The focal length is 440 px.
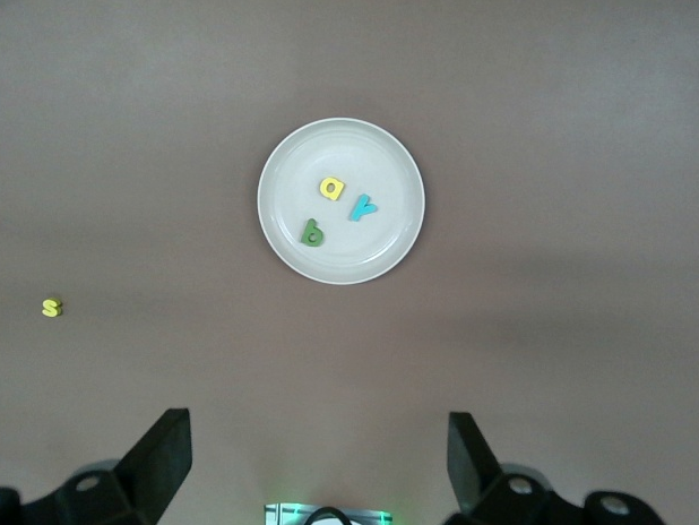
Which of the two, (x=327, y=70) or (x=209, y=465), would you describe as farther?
(x=209, y=465)

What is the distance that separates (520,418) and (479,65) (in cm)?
47.3

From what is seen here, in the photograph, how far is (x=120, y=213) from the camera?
0.558 m

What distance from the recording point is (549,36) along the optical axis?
485 mm

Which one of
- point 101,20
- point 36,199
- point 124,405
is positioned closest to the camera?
point 101,20

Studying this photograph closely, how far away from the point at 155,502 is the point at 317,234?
0.438m

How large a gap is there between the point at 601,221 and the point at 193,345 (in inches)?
21.98

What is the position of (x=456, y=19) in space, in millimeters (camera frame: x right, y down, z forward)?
(119, -271, 484)

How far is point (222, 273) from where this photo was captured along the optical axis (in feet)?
1.890

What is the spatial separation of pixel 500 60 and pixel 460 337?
0.345m

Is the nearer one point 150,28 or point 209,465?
point 150,28

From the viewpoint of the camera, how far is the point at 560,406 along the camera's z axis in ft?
2.002

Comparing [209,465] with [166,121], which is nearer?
[166,121]

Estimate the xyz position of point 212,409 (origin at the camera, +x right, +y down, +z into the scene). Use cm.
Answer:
(-19.9, 21.3, 63.4)

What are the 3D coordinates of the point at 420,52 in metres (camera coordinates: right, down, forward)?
(0.080, -0.238, 0.494)

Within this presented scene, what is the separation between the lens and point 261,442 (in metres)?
0.647

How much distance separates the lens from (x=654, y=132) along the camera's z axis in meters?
0.508

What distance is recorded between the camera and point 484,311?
0.576 m

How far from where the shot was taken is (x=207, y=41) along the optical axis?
49.9cm

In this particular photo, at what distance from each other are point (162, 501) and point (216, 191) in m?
0.462

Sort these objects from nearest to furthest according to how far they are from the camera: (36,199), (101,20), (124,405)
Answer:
(101,20)
(36,199)
(124,405)

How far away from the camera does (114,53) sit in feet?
1.660

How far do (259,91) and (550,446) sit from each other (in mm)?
624
